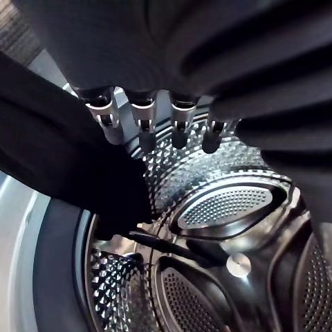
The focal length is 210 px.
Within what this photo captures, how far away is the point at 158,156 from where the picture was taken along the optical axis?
1.458ft

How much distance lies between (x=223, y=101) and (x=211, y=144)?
8.5cm

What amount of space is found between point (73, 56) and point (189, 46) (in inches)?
1.74

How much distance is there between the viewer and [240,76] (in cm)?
4.5

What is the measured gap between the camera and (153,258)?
57.5 centimetres

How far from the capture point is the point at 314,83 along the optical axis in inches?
1.44

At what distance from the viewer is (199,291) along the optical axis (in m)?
0.532

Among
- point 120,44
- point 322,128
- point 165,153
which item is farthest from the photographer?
point 165,153

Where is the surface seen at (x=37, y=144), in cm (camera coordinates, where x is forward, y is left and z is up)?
(22.4, 12.5, 2.1)

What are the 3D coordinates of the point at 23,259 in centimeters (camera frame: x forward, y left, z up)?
(20.5, 13.0, -8.6)

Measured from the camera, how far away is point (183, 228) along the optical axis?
61.3cm

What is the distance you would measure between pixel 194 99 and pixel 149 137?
0.194 ft

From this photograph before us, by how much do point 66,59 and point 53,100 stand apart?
6.27 inches

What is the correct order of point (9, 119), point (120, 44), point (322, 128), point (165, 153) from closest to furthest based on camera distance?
point (322, 128), point (120, 44), point (9, 119), point (165, 153)

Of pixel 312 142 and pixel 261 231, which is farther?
pixel 261 231

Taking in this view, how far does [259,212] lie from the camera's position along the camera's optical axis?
559 mm

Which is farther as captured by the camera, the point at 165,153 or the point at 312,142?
the point at 165,153

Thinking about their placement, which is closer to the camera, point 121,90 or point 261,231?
point 121,90

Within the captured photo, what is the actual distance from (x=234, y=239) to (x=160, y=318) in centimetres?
26.9

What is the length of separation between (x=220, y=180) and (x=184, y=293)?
31.3 cm

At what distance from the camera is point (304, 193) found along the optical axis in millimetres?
57

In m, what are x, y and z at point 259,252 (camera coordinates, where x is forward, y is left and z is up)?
(0.529, -0.249, -0.232)

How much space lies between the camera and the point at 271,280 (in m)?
0.483
